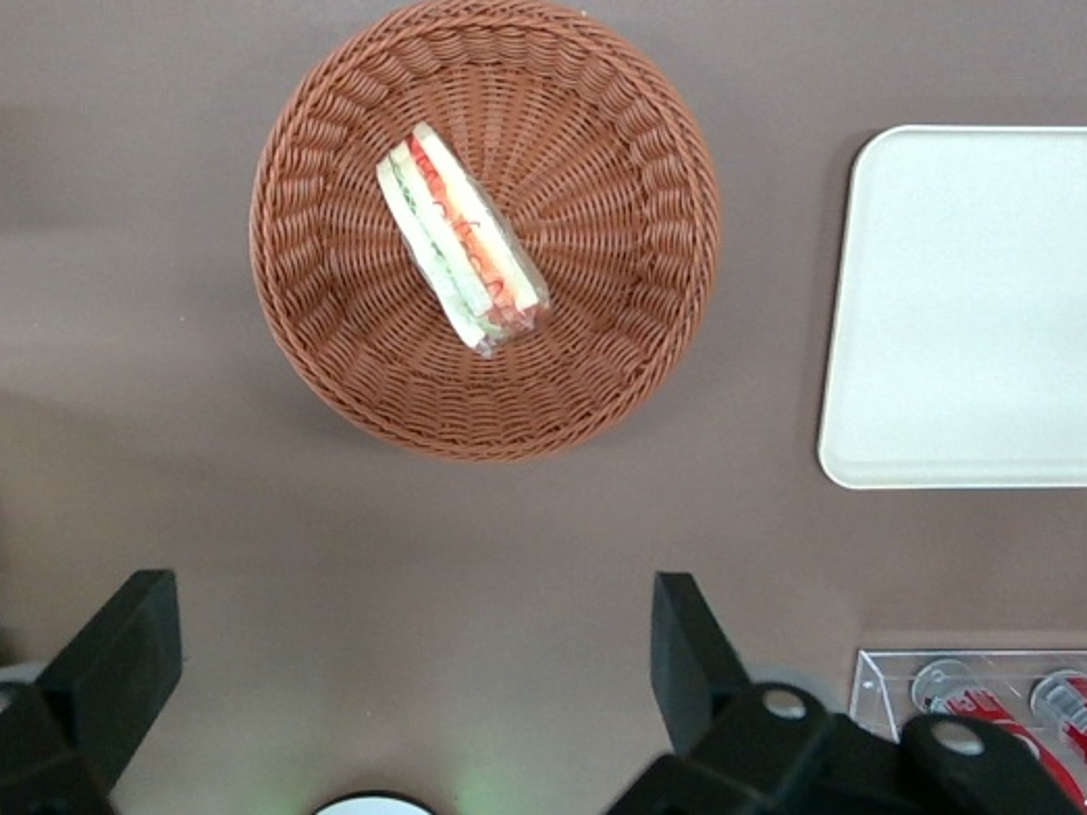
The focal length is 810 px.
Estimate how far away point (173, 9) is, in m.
0.52
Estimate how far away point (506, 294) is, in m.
0.44
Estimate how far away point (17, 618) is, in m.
0.63
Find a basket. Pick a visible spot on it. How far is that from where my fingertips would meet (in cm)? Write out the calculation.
Where the fingertips would meet: pixel (421, 585), depth ~ 16.3 cm
Basket: pixel (341, 379), depth ~ 53.6 cm
Ahead = object depth - fingertip depth = 53.6 - 16.3 = 37.3 cm
Right of the fingertips ~ -8.1 cm
Down from the fingertips ~ -1.8 cm
Distance = sqrt(ahead**2 + right**2 + down**2) = sqrt(37.3**2 + (-8.1)**2 + (-1.8)**2) = 38.2 cm
